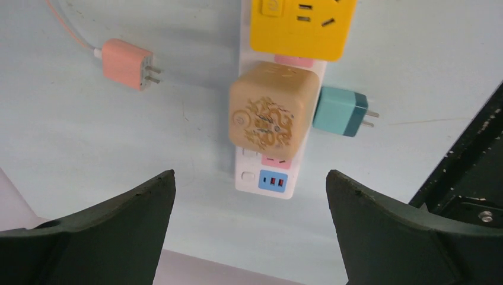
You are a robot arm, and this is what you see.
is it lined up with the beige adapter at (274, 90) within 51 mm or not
yep
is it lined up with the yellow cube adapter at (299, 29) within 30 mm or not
nope
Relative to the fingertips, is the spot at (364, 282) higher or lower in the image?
In the image, the spot at (364, 282) appears lower than the fingertips.
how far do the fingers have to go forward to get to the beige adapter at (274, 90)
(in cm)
I'd say 5.9 cm.
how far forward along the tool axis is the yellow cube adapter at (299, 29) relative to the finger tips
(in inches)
2.7 in or so.
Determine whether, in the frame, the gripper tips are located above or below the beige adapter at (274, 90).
The gripper tips appear below the beige adapter at (274, 90) in the frame.
